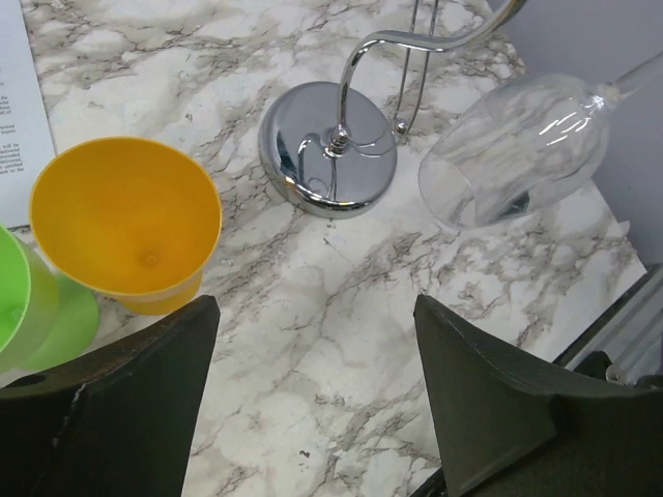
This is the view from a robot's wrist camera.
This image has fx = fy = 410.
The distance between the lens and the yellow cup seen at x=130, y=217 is twenty-seven centimetres.
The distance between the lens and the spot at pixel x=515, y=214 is twenty-two centimetres.
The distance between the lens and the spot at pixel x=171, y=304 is thirty-three centimetres.
